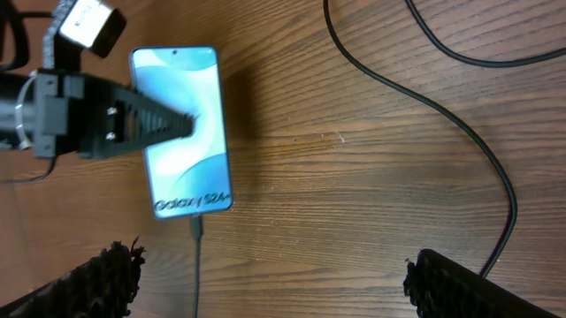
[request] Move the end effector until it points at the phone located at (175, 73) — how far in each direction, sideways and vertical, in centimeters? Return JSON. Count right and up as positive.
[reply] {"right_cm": -9.5, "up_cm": 3.3}
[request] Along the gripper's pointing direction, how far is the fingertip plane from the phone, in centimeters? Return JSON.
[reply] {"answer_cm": 19.1}
